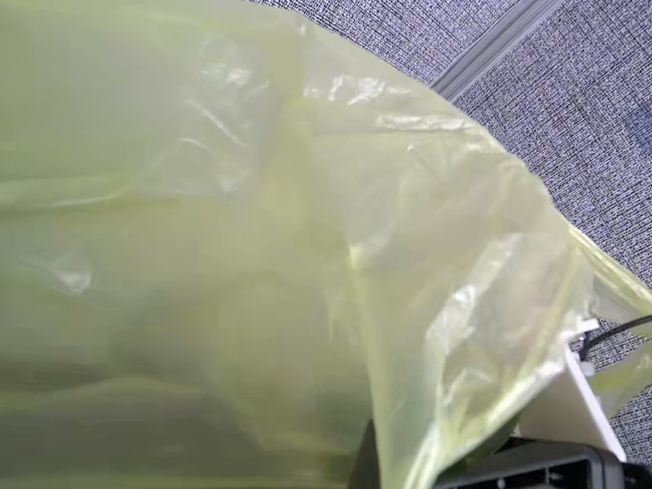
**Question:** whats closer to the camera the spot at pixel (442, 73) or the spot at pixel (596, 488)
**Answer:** The spot at pixel (596, 488)

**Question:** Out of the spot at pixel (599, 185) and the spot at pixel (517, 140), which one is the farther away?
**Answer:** The spot at pixel (517, 140)

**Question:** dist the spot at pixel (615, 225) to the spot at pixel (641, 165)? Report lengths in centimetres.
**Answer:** 9 cm

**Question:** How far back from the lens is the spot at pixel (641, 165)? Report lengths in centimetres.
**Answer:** 49 cm

